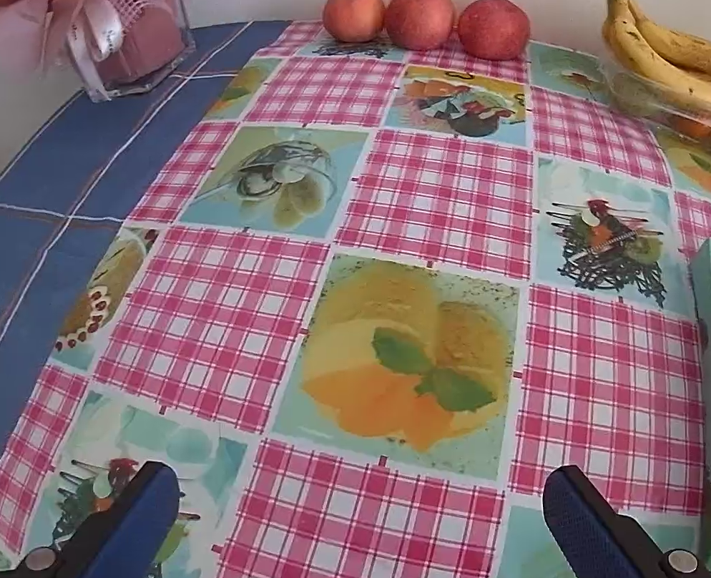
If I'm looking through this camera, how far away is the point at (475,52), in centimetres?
The distance from the camera to the point at (475,52) is 40.7 cm.
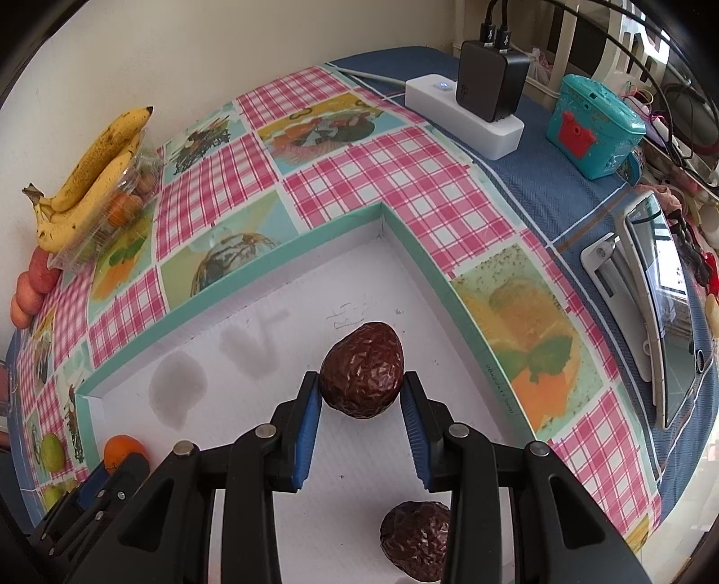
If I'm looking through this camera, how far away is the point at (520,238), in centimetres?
The distance from the camera to the point at (520,238) is 15.8 cm.
